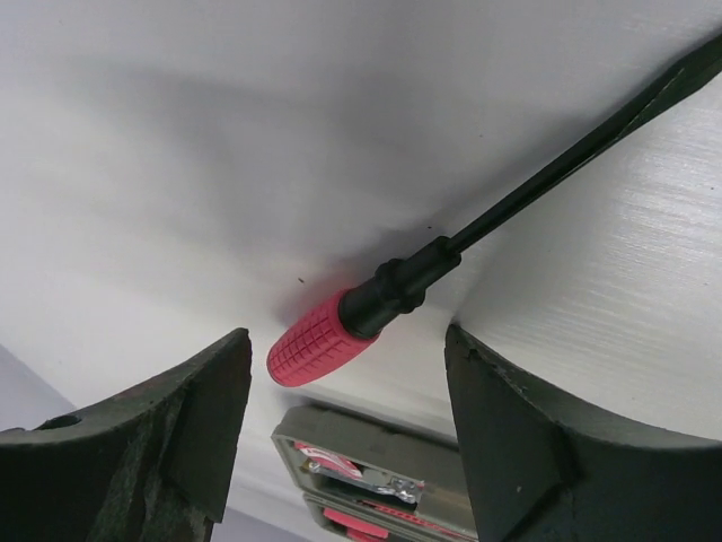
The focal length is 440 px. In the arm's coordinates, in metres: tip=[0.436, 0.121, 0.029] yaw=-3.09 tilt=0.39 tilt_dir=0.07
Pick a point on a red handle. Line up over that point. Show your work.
Red handle: pixel (322, 337)
Where the gripper would land: (349, 334)
Error right in the picture ≈ -0.007 m
Error up in the picture ≈ 0.004 m
Picture right, in the arm's axes = (cos(yaw), sin(yaw)) = (cos(-3.09), sin(-3.09)) = (-0.999, -0.052)
Picture up, in the arm's axes = (-sin(yaw), cos(yaw)) = (0.052, -0.999)
Move = error right × picture right + error up × picture up = -0.007 × (-0.999, -0.052) + 0.004 × (0.052, -0.999) = (0.007, -0.004) m
New position = tip + move = (0.436, 0.121) + (0.007, -0.004) = (0.443, 0.117) m
Distance to move = √(0.007² + (-0.004)²) = 0.008 m
Lined up before the move (within 0.02 m)? 0.008 < 0.02, so yes
